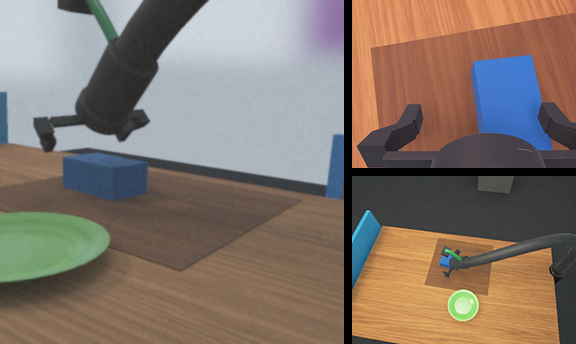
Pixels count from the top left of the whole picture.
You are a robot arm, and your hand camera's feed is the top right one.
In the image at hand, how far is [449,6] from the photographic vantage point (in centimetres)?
25.2

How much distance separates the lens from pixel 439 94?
8.73 inches

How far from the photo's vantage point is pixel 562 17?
25.4cm

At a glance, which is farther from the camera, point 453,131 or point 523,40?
point 523,40

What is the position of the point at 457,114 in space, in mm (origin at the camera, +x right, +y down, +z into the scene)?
(-8, 37, 217)

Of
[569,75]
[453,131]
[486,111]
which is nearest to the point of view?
[486,111]

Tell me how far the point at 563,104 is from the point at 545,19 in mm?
121

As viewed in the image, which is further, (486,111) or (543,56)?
(543,56)

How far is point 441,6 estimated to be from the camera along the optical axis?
25.1 centimetres

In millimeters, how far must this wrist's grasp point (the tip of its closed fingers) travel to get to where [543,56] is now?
142

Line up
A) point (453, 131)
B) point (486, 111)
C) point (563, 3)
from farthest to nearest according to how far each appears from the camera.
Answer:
point (563, 3) → point (453, 131) → point (486, 111)

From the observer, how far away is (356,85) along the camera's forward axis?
0.727ft

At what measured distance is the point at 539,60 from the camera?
0.780ft

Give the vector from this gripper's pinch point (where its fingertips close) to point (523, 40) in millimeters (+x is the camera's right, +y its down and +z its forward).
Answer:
(68, -82, 94)

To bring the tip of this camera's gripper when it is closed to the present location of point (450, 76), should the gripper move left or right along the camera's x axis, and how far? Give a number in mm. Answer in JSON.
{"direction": "left", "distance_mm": 30}

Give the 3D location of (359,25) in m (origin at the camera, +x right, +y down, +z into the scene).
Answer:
(-0.140, -0.078, 0.240)

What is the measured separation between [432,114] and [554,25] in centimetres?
20.5

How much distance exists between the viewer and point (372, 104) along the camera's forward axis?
0.713ft

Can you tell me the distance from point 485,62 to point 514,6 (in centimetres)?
12.3

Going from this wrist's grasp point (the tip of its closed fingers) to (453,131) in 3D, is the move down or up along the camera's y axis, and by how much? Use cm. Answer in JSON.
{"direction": "down", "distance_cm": 3.3}

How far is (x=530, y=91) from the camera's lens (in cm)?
18.3

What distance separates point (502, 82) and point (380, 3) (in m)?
0.201

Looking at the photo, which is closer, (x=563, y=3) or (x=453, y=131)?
(x=453, y=131)

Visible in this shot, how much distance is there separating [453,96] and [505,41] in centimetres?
10.2

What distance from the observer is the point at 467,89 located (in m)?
0.225

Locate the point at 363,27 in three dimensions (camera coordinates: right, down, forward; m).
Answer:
(-0.134, -0.075, 0.239)

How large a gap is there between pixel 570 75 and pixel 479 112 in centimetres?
13.7
